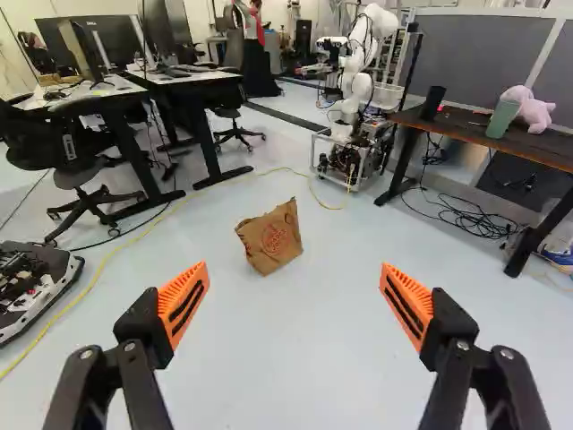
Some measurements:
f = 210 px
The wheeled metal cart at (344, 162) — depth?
I'd estimate 1.780 metres.
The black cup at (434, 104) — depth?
I'd estimate 1.185 metres.
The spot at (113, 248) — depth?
I'd estimate 1.336 metres.
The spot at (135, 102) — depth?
I'd estimate 1.088 metres.
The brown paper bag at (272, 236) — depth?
I'd estimate 1.156 metres.
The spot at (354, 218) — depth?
I'd estimate 1.553 metres.
